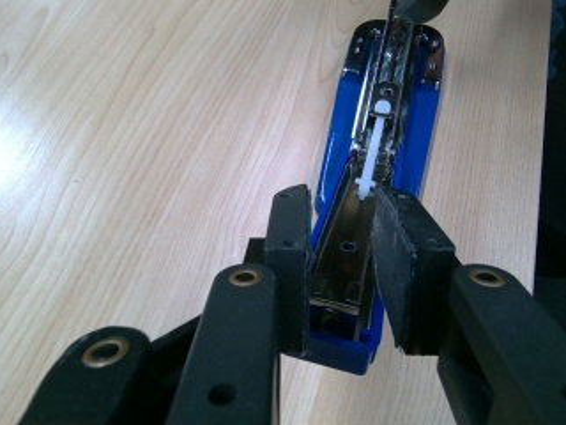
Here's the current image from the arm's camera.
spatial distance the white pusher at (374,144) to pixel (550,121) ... 7.8 inches
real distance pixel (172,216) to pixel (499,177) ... 6.8 inches
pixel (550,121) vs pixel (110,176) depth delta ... 2.2 inches
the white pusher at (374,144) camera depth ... 6.5 inches
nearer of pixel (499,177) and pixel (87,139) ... Pixel (499,177)
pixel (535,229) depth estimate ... 7.0 inches
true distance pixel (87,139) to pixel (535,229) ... 9.8 inches
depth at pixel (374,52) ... 8.3 inches
